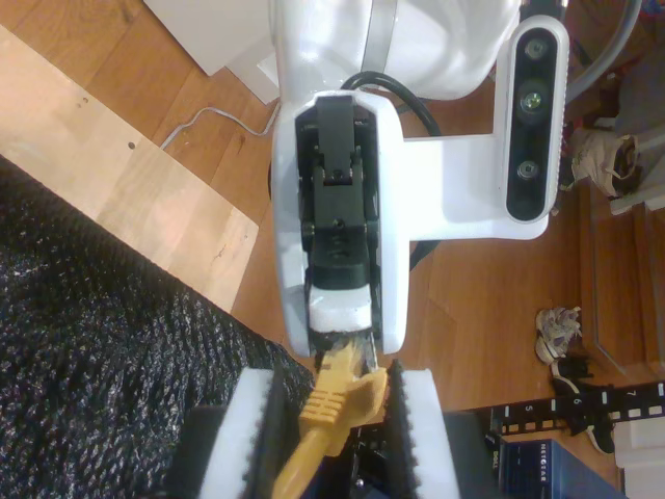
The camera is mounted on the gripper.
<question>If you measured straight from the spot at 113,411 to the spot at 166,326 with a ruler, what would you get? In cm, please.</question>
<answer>about 8.1 centimetres</answer>
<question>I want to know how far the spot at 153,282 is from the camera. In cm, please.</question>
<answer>about 53.4 centimetres</answer>
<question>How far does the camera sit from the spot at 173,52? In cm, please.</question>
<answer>about 192.5 centimetres</answer>
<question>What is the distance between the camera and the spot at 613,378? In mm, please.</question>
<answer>about 3564 millimetres</answer>
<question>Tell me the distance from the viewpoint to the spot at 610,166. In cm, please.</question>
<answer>about 410.3 centimetres</answer>
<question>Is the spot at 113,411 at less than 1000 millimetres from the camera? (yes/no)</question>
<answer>yes</answer>
